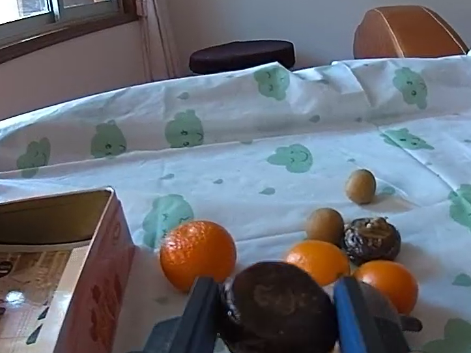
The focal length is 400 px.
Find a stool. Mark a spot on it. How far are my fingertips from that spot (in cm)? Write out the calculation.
Where the fingertips would meet: pixel (275, 290), depth ≈ 13.1 cm
Stool: pixel (234, 54), depth ≈ 203.1 cm
Ahead = object depth - fingertip depth = 203.1 - 13.1 = 190.0 cm
Right of the fingertips ≈ -21.9 cm
Down from the fingertips ≈ -74.0 cm
Distance = √(ahead² + right² + down²) = √(190.0² + (-21.9)² + (-74.0)²) = 205.1 cm
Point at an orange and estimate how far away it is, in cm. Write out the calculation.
Location: (198, 248)
Edges: (160, 264), (234, 243)
Apparent span = √((234 - 160)² + (264 - 243)²) = 77 px
Real span ≈ 4.6 cm
Depth = focal length · real span / apparent span = 400 · 4.6 / 77 = 23.9 cm
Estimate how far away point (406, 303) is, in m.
0.188
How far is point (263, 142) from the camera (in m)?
0.435
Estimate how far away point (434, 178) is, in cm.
32.8
